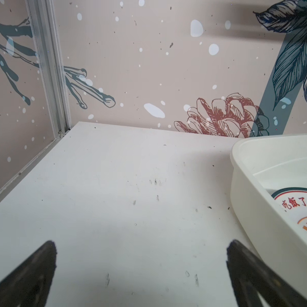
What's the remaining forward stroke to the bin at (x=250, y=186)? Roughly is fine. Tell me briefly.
About 10 centimeters.
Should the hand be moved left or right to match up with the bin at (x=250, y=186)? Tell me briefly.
Right.
